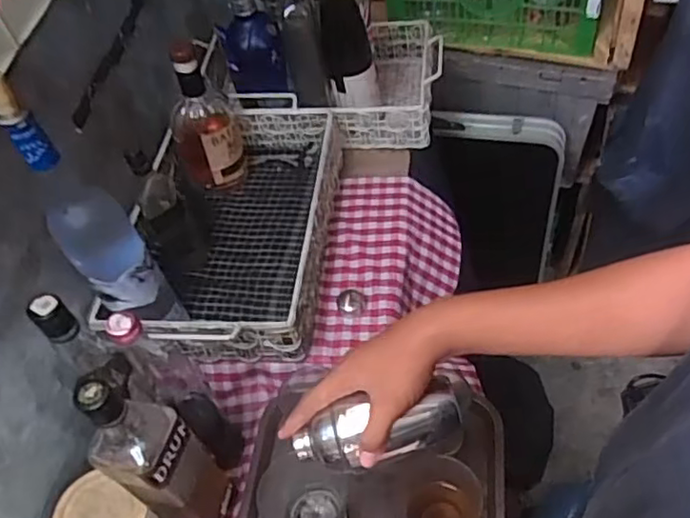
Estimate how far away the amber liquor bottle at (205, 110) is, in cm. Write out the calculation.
Edges: (182, 42), (223, 189)
Real size: about 21.7 cm
Size in the image = sqrt((223 - 182)^2 + (189 - 42)^2) = 153 px
Focal length: about 620 px
Distance from the camera = focal length * real size / size in the image = 620 * 21.7 / 153 = 87.9 cm
